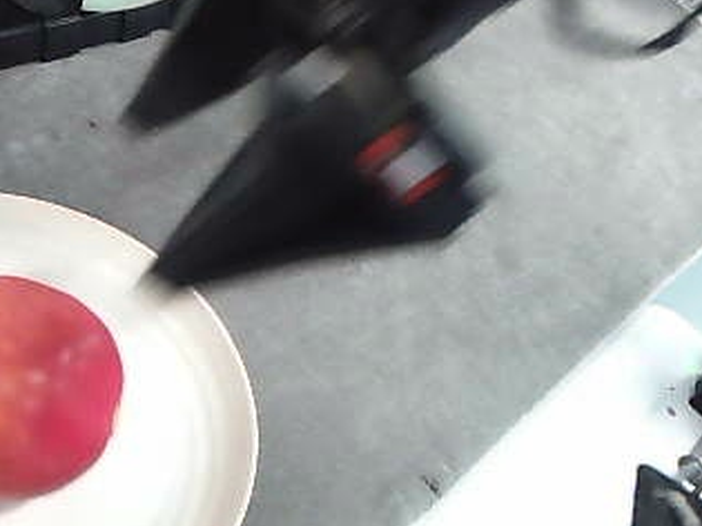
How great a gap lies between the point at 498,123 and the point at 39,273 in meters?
0.360

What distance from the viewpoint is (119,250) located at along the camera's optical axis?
44.8 centimetres

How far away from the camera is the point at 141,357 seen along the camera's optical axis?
434mm

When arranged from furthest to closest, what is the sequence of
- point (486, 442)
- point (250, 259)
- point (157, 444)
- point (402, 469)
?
1. point (486, 442)
2. point (402, 469)
3. point (157, 444)
4. point (250, 259)

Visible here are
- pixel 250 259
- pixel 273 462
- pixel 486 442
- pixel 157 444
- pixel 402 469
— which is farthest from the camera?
pixel 486 442

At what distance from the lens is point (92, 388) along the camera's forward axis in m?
0.354

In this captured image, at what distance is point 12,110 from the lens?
50.4 cm

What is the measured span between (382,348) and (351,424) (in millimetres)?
52

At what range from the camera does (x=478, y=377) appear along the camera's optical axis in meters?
0.527

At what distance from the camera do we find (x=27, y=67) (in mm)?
528

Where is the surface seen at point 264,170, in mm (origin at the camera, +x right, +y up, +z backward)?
(-22, 23, -251)

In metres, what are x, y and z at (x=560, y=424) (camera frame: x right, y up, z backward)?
(0.109, -0.084, -0.533)

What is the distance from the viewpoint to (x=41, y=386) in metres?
0.336

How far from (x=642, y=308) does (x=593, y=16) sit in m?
0.329

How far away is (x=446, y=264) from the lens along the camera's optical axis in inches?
22.65

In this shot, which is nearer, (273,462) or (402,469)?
(273,462)

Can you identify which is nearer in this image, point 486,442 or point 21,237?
point 21,237

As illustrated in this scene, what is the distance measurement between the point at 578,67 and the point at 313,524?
486mm

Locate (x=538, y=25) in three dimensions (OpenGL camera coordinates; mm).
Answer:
(148, 188, -806)

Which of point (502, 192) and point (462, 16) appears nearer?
point (462, 16)

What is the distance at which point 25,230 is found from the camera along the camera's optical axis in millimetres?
437

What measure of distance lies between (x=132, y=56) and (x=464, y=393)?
264 millimetres

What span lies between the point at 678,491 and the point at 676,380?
19.37 inches
